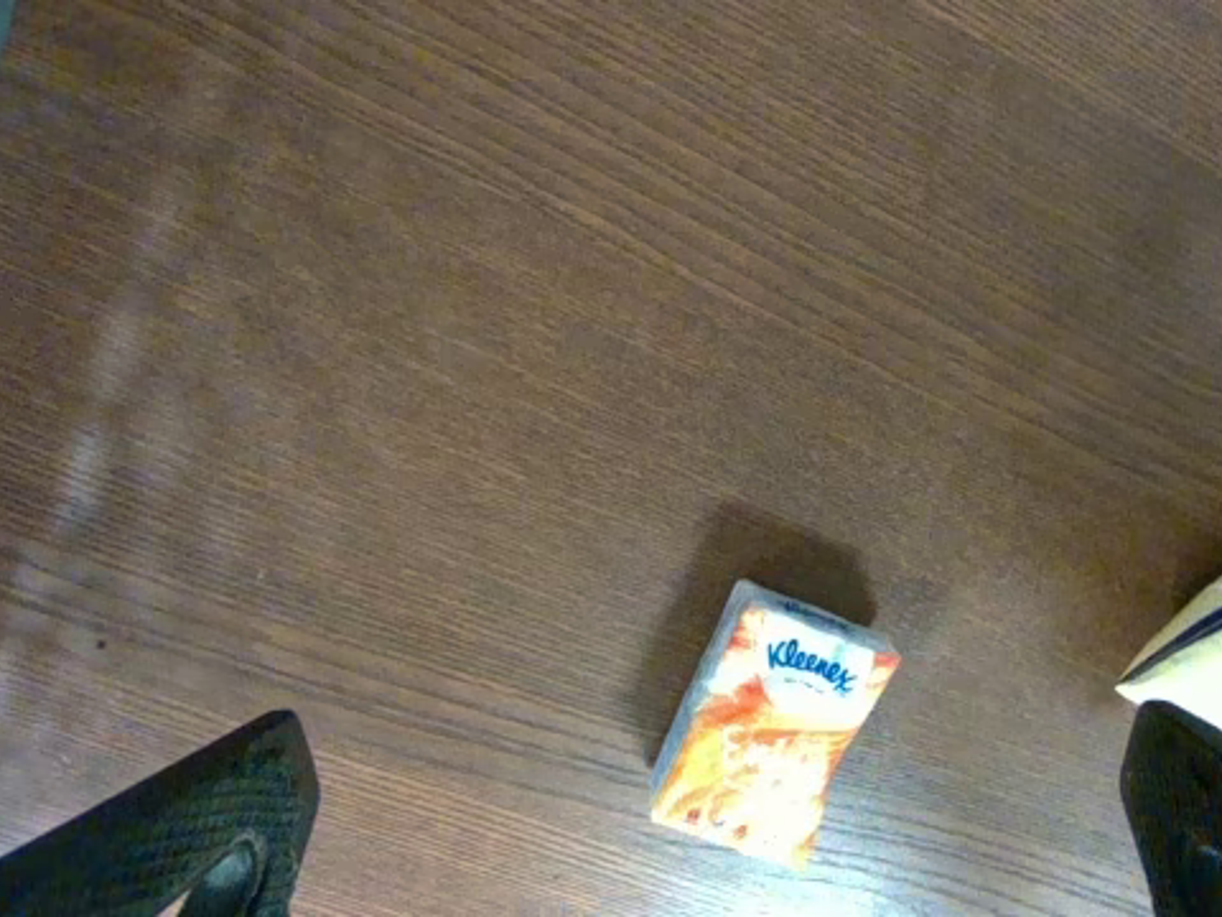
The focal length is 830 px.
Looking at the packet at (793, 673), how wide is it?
0.049 meters

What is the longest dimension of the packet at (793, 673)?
0.075 meters

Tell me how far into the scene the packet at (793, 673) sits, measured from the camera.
0.239 meters

